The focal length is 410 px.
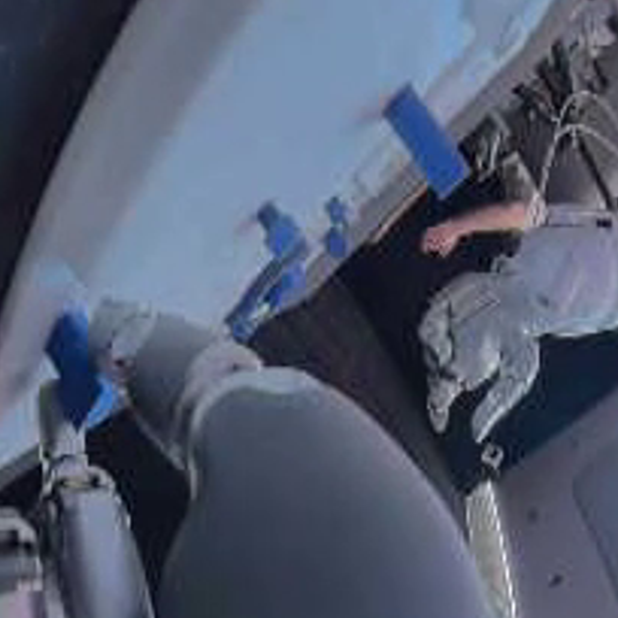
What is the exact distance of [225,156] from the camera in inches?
3.76

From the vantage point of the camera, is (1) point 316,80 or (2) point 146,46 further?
(1) point 316,80

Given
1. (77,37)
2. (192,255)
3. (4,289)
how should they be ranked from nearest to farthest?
(77,37) → (4,289) → (192,255)

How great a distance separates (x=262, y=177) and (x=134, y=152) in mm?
54

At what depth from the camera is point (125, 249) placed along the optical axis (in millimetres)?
85

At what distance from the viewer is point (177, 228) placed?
10.2 centimetres

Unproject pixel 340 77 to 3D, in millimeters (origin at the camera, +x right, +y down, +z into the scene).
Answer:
(11, -51, 114)

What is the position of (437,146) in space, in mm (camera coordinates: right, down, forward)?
(52, -53, 166)

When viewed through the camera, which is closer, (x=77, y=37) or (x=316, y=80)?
(x=77, y=37)

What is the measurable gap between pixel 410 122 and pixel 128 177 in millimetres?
125

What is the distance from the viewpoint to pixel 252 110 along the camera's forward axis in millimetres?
90

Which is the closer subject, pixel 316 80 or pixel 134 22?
pixel 134 22

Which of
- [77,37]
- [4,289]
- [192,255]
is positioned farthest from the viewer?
[192,255]

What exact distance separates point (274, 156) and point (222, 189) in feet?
0.064

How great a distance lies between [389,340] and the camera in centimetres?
268.8

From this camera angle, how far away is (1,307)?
0.088 m

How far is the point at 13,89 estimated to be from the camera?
0.058 metres

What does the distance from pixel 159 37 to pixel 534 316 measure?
41.4 centimetres

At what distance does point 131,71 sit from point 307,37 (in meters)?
0.036

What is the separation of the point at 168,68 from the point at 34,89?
0.024 metres

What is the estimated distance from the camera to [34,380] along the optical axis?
0.117 metres

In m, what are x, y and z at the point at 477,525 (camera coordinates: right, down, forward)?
(1.122, 0.995, 2.416)

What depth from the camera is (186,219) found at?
0.335 ft
